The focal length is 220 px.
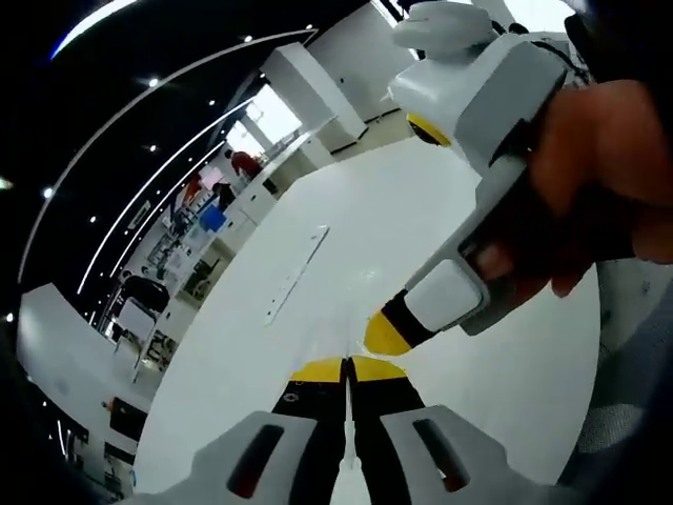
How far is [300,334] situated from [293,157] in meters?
2.96

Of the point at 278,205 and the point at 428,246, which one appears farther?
the point at 278,205

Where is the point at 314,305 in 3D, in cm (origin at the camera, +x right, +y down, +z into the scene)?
(-5.2, 10.5, 42.2)

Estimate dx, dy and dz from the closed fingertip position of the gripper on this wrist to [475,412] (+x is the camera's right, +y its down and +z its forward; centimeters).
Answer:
(14.5, 12.0, 2.9)

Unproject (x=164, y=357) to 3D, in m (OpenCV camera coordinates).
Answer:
(-3.141, 1.867, 2.638)

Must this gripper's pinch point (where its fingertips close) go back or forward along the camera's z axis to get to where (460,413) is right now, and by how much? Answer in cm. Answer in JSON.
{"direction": "forward", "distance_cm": 3.9}

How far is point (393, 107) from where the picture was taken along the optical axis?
12.225ft

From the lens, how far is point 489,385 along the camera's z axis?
0.542 ft

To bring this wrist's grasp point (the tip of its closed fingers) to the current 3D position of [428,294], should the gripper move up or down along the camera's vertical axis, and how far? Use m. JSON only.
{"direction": "up", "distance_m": 0.036}

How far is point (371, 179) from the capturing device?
2.117 feet

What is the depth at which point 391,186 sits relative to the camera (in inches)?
21.52

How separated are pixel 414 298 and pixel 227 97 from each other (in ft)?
18.49

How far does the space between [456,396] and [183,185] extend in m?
6.96

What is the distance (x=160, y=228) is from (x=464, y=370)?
22.436ft

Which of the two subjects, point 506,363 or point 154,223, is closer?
point 506,363

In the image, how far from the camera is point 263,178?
101.51 inches

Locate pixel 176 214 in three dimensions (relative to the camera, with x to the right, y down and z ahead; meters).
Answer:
(-4.073, -0.937, 4.278)

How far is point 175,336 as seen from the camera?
5.118 feet

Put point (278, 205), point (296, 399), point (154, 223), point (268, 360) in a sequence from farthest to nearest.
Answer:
point (154, 223)
point (278, 205)
point (268, 360)
point (296, 399)

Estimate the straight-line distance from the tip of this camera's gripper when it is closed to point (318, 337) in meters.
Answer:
0.26

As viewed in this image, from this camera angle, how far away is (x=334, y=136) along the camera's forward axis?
3.75 meters

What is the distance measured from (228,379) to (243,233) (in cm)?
199.5

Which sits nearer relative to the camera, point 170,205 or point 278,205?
point 278,205

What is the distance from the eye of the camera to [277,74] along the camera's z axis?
3.09 metres

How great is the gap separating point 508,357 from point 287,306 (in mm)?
429

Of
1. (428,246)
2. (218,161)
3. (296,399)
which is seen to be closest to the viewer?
(296,399)

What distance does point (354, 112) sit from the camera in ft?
12.28
